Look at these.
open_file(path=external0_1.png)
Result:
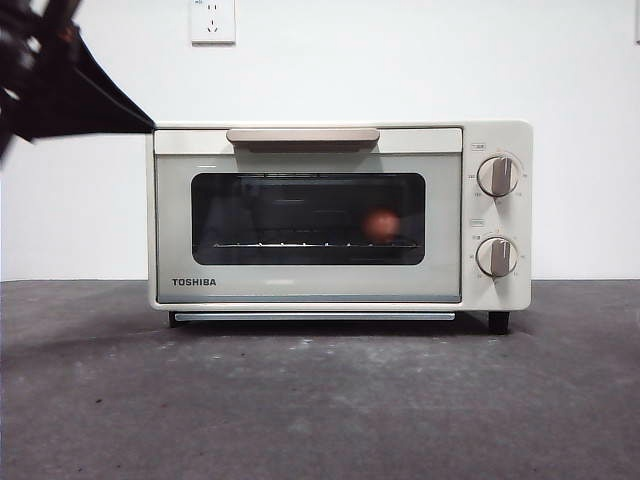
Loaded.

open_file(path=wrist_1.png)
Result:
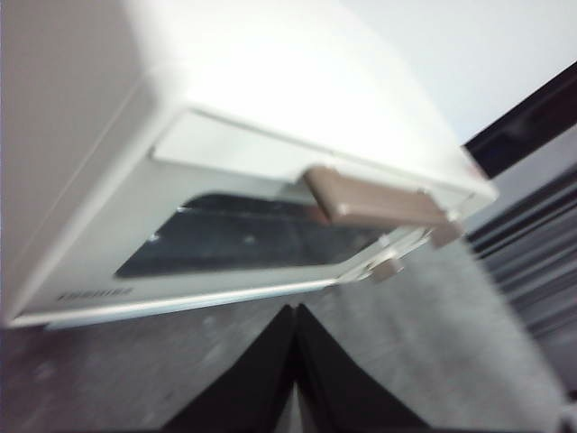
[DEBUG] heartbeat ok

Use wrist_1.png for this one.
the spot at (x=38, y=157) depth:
17.4 cm
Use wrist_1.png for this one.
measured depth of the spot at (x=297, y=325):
10.4 cm
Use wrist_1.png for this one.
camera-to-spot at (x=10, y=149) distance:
19.9 cm
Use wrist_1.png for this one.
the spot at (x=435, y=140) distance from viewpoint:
33.0 cm
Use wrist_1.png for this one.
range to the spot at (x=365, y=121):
23.2 cm
